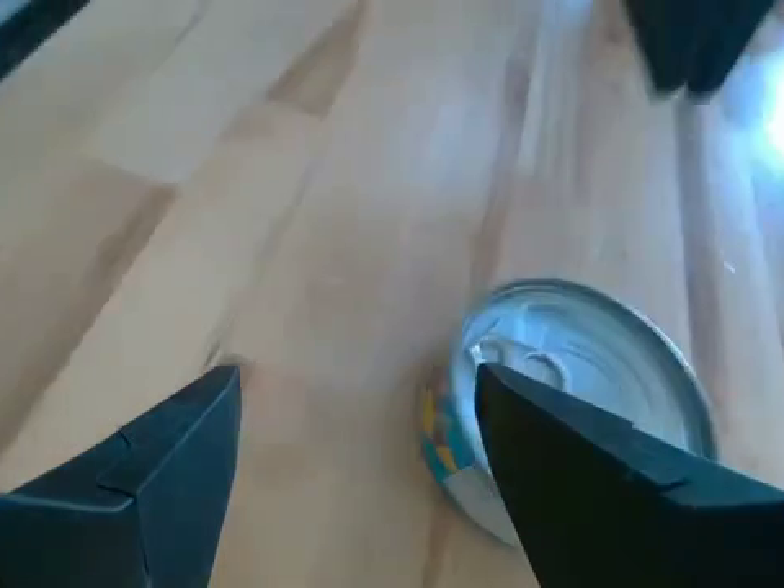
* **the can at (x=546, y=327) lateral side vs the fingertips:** right
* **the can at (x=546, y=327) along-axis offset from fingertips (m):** 0.064
